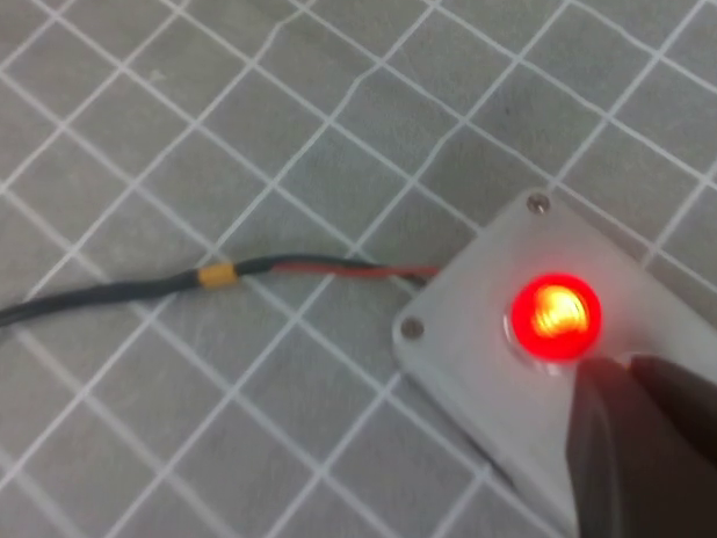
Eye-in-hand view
From the camera, how far is the point at (586,173)?
~310 mm
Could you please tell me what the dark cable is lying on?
A grey tiled surface
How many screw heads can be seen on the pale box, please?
There are two screw heads visible on the box.
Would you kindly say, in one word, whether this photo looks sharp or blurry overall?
Blurry
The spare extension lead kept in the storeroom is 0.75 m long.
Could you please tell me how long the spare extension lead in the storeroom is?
The spare extension lead is 0.75 m long.
